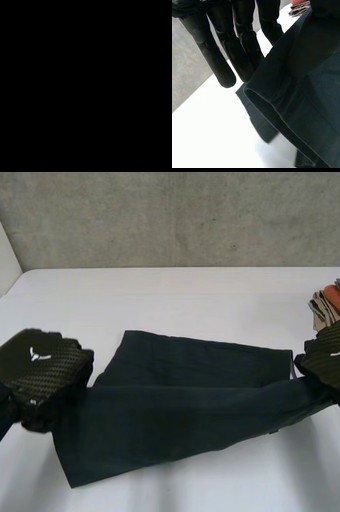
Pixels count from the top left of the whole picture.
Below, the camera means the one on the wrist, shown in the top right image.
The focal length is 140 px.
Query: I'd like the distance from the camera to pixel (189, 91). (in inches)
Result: roughly 30.5 inches
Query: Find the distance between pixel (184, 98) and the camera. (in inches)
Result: roughly 30.4 inches
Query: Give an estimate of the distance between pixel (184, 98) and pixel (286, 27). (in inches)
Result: roughly 26.3 inches
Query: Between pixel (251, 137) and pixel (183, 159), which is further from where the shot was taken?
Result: pixel (183, 159)
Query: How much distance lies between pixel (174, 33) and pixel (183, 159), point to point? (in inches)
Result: roughly 22.2 inches
